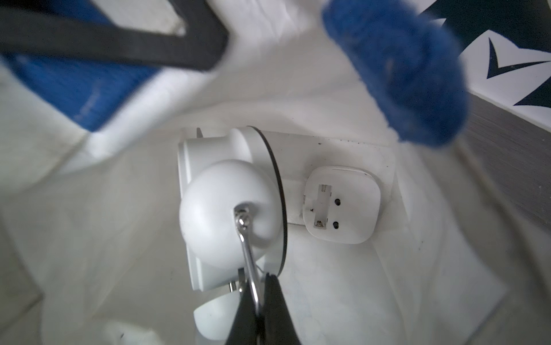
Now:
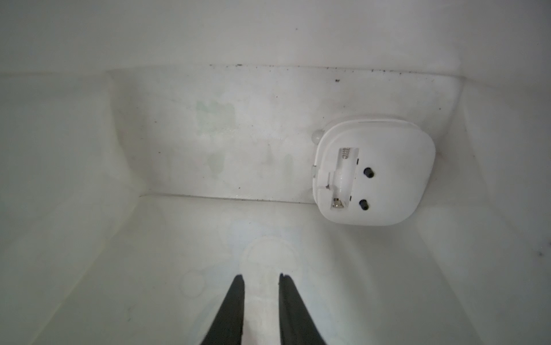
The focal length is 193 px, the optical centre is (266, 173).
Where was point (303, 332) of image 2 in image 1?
on the gripper
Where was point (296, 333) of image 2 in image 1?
on the gripper
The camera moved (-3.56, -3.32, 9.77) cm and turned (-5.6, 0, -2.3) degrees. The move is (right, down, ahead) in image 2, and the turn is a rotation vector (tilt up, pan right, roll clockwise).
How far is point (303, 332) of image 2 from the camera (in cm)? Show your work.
In image 1: it moves with the camera, so can't triangulate
Depth by eye ~ 6.2 cm
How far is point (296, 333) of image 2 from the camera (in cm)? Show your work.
In image 1: it moves with the camera, so can't triangulate
Depth by eye ~ 6.2 cm
